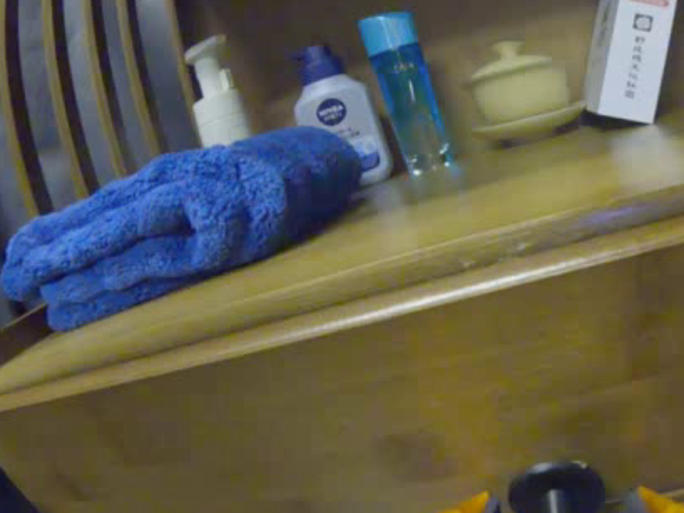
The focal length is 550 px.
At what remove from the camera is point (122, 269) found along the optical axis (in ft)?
0.78

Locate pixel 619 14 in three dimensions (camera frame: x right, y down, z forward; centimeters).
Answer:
(13.8, -16.1, 25.1)

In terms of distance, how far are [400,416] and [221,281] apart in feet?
0.32

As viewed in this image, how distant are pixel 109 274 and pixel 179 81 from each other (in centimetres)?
31.8

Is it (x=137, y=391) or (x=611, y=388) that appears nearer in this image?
(x=611, y=388)

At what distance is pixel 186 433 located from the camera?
179 mm

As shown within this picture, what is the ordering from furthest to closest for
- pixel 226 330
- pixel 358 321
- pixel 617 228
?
pixel 226 330
pixel 358 321
pixel 617 228

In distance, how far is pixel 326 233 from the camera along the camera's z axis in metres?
0.24

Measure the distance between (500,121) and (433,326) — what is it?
0.880 ft

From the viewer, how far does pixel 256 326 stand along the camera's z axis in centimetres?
16.2

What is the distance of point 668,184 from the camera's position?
0.387 feet

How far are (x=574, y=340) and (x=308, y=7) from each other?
468 millimetres

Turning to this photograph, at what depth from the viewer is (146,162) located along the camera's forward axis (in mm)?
428

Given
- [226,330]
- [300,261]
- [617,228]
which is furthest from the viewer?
[300,261]

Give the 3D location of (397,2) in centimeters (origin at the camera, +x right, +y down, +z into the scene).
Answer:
(2.8, -26.3, 45.2)

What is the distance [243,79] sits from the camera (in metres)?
0.52

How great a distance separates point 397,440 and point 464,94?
1.252 feet

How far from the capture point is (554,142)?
1.012 feet

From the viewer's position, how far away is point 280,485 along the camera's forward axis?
17.5 cm

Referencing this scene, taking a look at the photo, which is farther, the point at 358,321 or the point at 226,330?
the point at 226,330

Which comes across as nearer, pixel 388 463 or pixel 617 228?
pixel 617 228

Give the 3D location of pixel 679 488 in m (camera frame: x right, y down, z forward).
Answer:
(0.098, 0.084, 0.130)

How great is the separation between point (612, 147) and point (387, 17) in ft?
0.76
